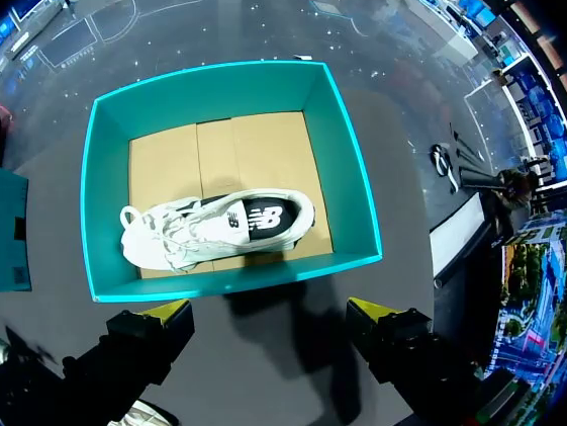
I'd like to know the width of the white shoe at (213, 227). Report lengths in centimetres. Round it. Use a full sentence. The width across the white shoe at (213, 227) works out to 8 cm.
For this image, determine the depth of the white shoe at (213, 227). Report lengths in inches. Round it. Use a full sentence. From the lens, the white shoe at (213, 227) is about 10 in away.
